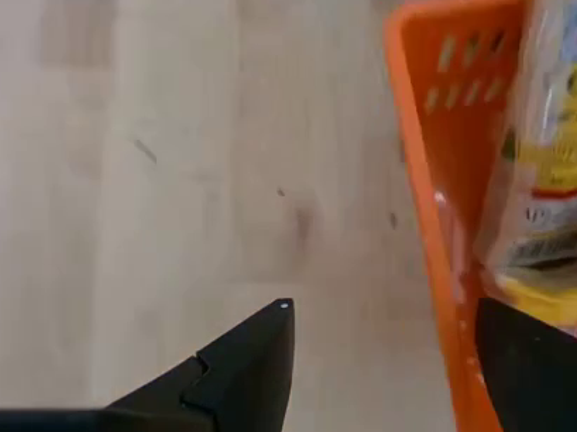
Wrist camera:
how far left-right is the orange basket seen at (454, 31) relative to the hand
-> Right by 0.018 m.
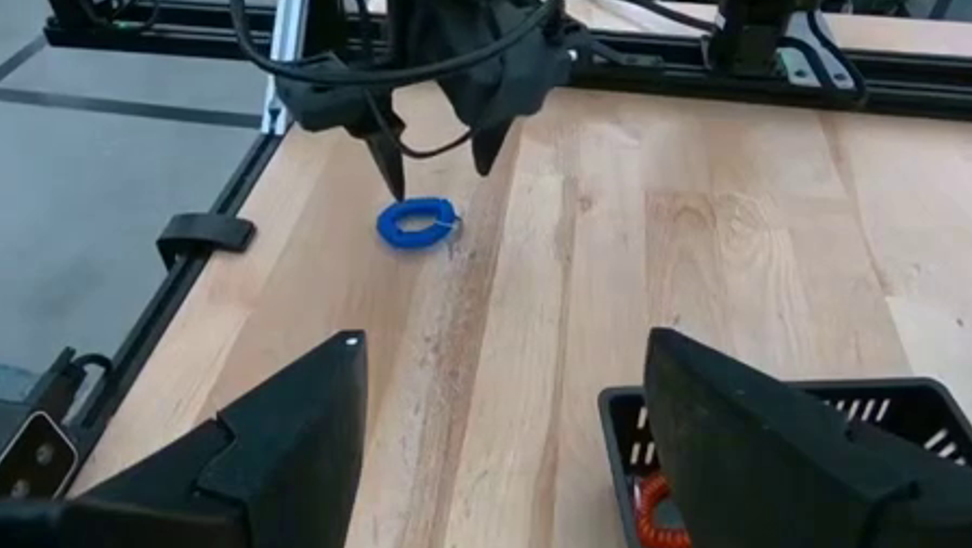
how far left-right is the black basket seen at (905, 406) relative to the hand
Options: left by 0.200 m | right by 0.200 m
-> right by 0.200 m
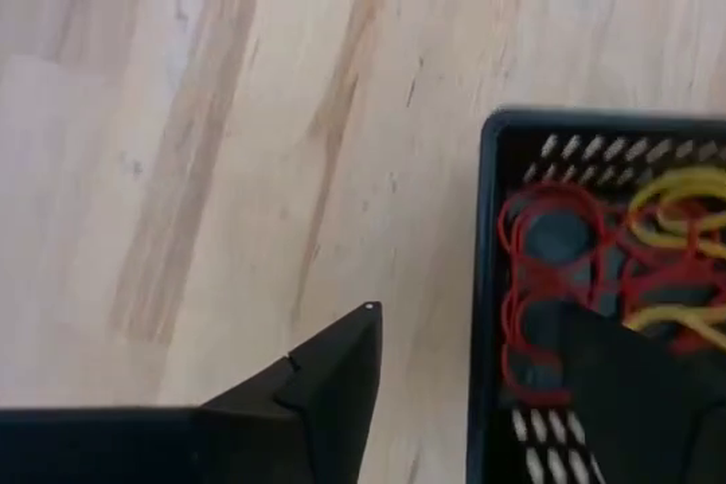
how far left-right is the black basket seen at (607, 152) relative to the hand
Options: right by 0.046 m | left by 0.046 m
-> right by 0.046 m
